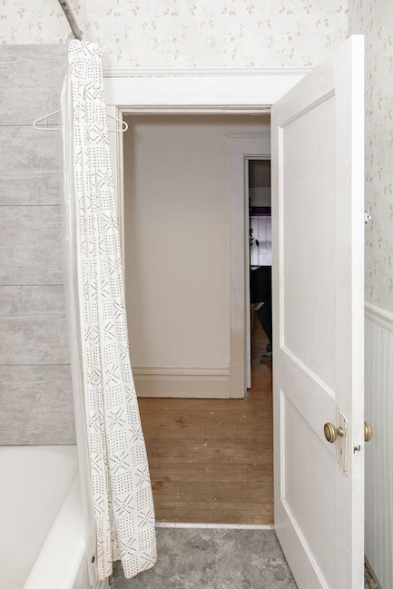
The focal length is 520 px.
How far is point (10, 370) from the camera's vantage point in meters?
2.25

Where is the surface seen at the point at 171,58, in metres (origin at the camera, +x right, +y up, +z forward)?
(-0.10, 0.99, 2.11)

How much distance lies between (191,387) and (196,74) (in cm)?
268

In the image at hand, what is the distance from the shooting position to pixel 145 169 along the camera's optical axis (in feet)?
13.1

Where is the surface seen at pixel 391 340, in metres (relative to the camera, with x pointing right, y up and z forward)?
(0.64, -0.15, 1.78)

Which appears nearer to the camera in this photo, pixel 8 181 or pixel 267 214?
pixel 8 181

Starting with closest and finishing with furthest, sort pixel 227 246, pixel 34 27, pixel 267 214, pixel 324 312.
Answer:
pixel 324 312 → pixel 34 27 → pixel 227 246 → pixel 267 214

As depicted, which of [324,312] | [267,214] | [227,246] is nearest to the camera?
[324,312]

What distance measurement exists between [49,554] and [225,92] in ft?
5.93

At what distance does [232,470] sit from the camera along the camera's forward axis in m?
3.04

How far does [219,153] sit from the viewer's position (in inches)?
158

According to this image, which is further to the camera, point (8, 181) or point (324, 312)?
point (8, 181)

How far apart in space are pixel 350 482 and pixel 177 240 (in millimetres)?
2853

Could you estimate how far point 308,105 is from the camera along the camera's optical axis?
1.68 meters

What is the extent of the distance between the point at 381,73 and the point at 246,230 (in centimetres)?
241

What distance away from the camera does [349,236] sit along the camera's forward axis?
140 cm

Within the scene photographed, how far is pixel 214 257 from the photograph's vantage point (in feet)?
13.5

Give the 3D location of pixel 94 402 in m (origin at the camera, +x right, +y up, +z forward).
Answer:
(-0.34, -0.36, 1.78)

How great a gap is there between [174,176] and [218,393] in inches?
69.0

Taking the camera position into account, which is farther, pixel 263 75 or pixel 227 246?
pixel 227 246

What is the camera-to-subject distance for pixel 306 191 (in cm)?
178

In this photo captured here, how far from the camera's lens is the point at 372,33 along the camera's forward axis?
185 cm

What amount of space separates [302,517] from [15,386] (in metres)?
1.27
